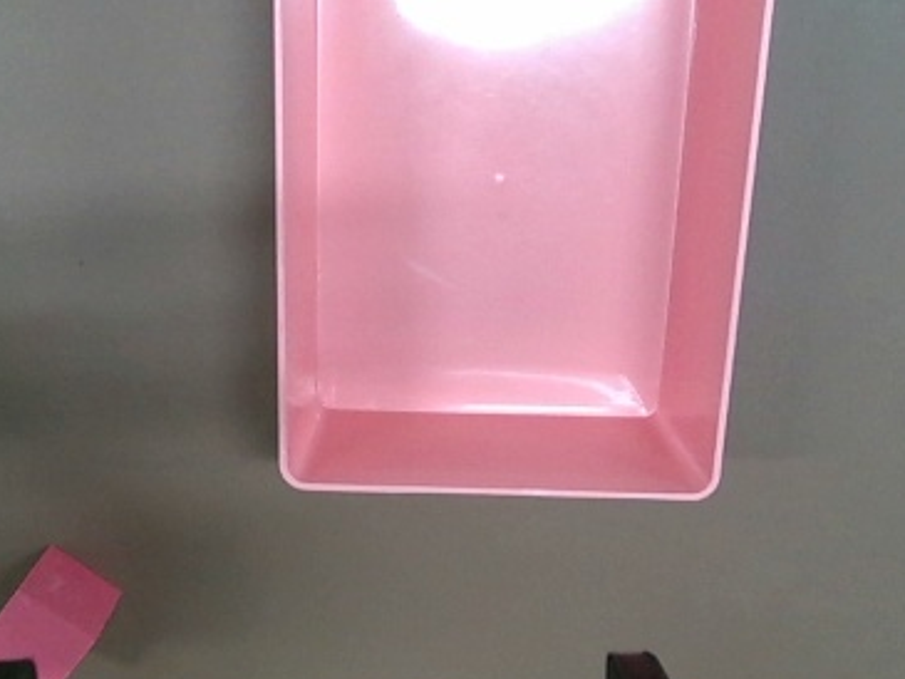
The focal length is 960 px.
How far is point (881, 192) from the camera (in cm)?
57.6
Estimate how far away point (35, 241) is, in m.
0.605
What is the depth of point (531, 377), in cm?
61.7
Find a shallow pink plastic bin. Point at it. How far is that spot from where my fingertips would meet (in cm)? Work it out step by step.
Where the fingertips would meet: pixel (324, 667), depth ≈ 16.4 cm
Shallow pink plastic bin: pixel (521, 53), depth ≈ 56.2 cm
Forward = object depth - fingertip depth = 56.2 - 16.4 = 39.8 cm
Right of the fingertips ≈ 9.0 cm
Down from the fingertips ≈ -21.5 cm
Straight-line distance = sqrt(forward^2 + right^2 + down^2) = sqrt(39.8^2 + 9.0^2 + (-21.5)^2) = 46.1 cm
